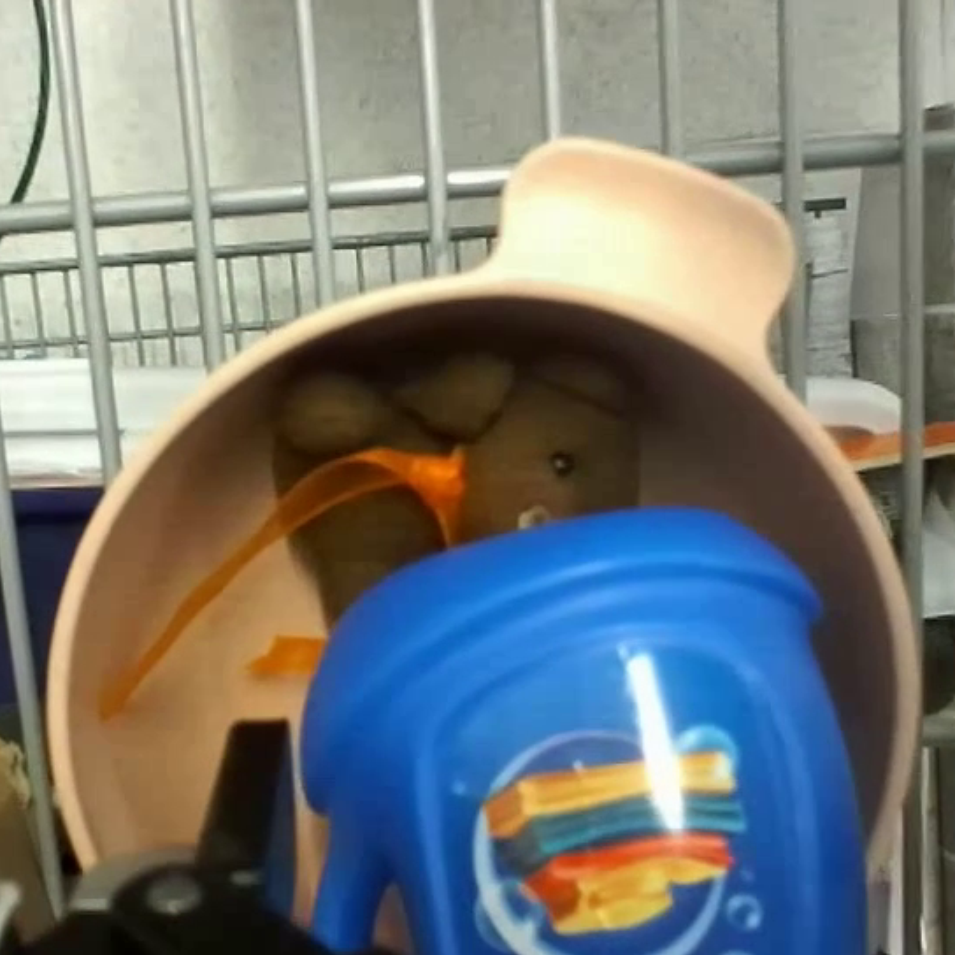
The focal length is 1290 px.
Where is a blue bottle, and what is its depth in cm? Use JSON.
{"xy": [571, 731], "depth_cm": 15.7}
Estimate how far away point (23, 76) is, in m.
0.882
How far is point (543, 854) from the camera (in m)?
0.153
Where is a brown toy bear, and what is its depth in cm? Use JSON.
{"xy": [539, 423], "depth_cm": 18.6}
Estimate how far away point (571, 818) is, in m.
0.154
